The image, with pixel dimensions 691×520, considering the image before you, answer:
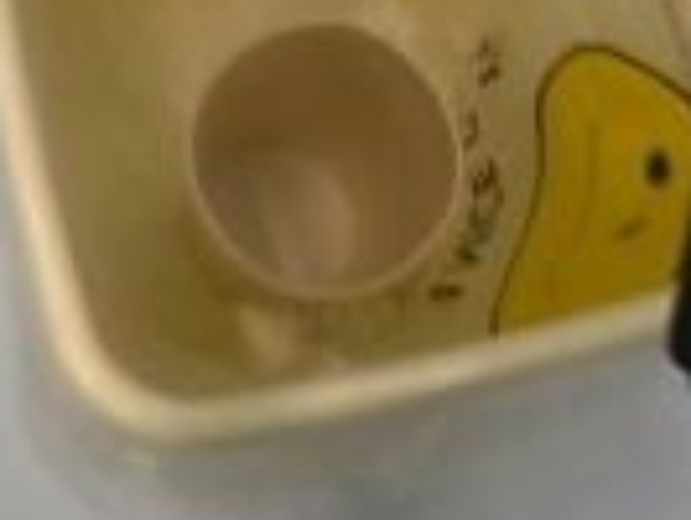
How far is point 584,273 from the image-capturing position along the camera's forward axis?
0.295m

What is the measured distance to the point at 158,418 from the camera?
8.09 inches

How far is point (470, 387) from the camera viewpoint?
0.225m

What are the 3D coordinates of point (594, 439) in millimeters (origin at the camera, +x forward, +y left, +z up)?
(384, -77, -56)

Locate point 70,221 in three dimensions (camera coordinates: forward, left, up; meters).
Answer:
(0.219, 0.055, 0.007)

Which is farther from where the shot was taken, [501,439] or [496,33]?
[501,439]

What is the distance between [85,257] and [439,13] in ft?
0.547

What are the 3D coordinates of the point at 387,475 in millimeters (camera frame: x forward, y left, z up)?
(365, -11, -66)

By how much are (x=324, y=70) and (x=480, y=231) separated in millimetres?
65

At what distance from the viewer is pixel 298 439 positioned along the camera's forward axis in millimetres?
218

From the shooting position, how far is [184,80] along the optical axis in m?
0.354

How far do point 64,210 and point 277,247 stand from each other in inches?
5.93

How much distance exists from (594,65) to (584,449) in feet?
0.465

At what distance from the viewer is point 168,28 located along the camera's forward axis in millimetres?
344

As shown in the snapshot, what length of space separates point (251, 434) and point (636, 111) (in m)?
0.130

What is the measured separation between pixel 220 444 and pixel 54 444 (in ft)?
0.487

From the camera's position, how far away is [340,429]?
21.9cm

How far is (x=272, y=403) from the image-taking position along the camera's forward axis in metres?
0.213

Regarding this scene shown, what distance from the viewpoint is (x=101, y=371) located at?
0.669 feet
